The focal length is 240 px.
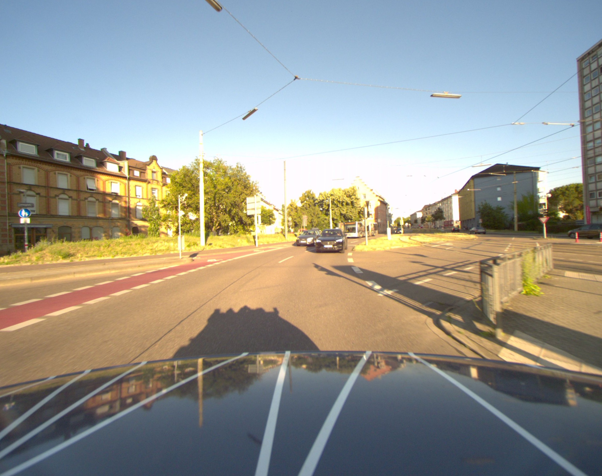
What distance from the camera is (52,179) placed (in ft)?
91.4

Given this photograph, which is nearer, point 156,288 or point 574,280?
point 156,288

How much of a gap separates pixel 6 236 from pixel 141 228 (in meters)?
15.1

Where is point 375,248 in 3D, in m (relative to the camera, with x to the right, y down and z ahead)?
(5.39, 0.75, 17.90)

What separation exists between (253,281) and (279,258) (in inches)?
238

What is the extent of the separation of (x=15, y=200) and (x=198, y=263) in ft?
98.8

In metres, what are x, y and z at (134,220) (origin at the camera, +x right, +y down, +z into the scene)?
(-27.08, -2.92, 37.30)

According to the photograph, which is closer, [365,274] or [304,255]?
[365,274]

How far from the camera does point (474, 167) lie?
25.5 m

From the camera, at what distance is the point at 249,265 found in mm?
11492

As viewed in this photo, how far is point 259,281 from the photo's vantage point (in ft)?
26.0

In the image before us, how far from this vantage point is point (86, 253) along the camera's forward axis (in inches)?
515

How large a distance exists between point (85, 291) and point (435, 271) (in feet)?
38.4

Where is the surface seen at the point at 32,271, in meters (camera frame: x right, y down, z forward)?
(-11.41, 1.42, 9.55)

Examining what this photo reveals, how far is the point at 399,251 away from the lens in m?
16.9

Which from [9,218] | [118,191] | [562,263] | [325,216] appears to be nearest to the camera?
[562,263]

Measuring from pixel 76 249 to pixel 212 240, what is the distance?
32.1 ft

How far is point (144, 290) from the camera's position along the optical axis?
6769mm

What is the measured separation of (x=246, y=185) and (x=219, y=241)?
44.5ft

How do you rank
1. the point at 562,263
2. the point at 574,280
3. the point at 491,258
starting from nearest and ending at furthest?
1. the point at 574,280
2. the point at 562,263
3. the point at 491,258

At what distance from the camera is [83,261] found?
12.2 m

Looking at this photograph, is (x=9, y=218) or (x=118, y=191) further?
(x=118, y=191)

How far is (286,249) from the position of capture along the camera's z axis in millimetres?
21057
